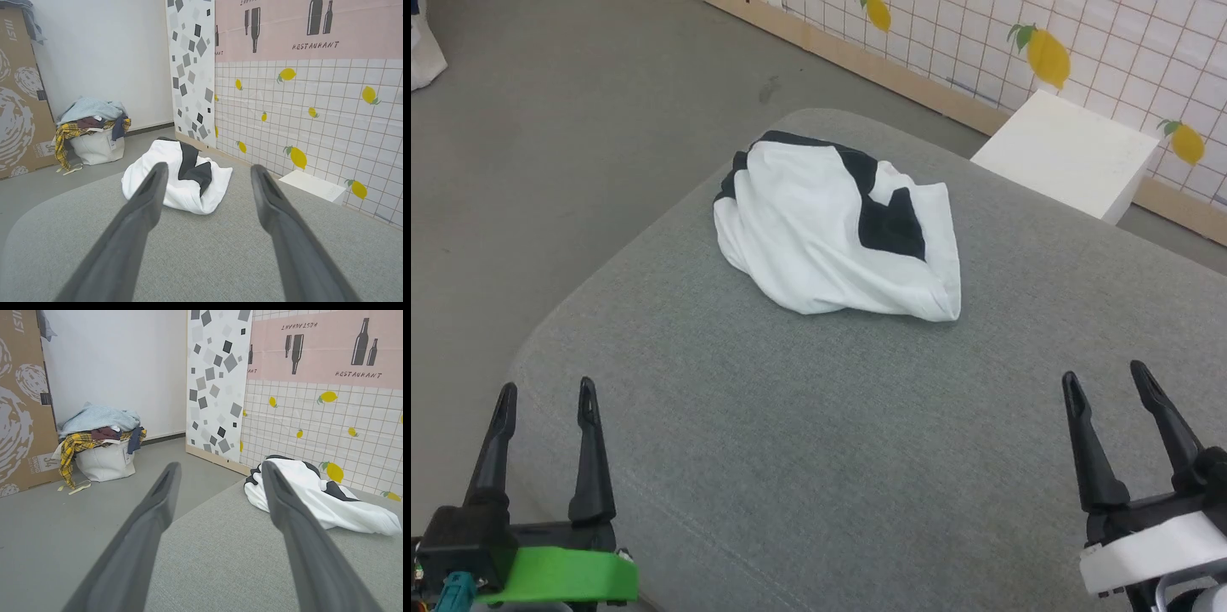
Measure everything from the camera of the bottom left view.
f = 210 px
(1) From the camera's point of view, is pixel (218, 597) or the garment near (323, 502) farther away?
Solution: It would be the garment near (323, 502).
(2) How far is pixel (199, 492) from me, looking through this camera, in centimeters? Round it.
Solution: 122 cm.
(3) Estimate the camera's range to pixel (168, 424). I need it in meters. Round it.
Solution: Roughly 2.04 m from the viewpoint.
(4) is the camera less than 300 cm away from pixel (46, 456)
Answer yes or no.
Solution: yes
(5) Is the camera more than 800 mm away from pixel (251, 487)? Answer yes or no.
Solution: no
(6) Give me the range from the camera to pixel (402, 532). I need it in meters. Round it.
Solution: Looks like 0.35 m.
